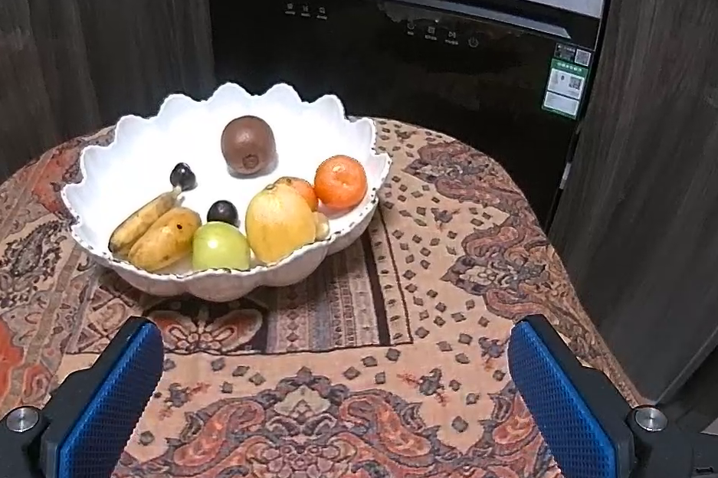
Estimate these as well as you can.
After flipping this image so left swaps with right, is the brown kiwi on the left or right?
right

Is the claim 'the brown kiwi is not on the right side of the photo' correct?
yes

